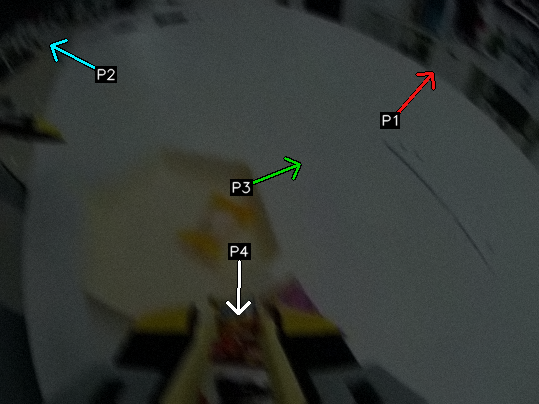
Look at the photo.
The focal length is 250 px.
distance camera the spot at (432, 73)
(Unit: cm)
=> 71.1 cm
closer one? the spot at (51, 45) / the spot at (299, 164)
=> the spot at (299, 164)
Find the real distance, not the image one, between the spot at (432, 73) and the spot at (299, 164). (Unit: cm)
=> 78.9 cm
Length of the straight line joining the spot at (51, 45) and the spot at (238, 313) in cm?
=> 118.5 cm
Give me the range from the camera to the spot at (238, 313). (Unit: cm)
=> 12.1 cm
